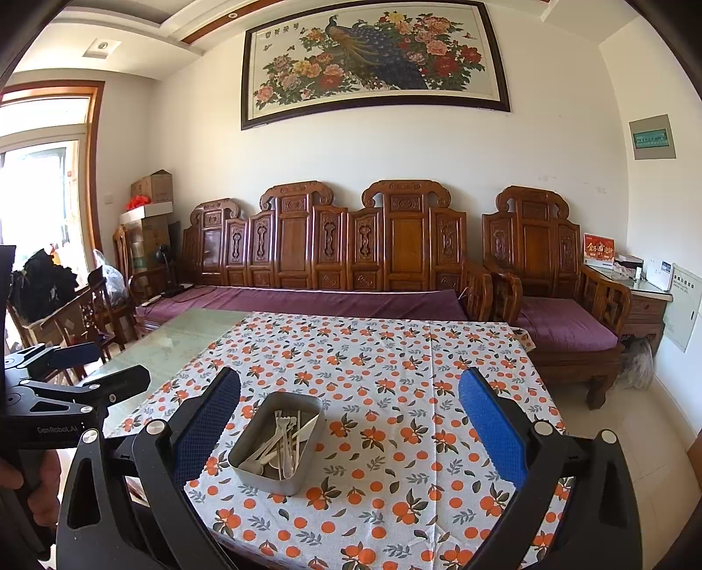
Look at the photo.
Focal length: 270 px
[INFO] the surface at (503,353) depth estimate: 27 inches
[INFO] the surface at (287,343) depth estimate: 32 inches
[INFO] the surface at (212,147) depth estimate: 66 inches
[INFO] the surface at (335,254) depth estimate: 64 inches
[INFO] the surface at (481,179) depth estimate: 54 inches
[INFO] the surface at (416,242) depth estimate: 59 inches
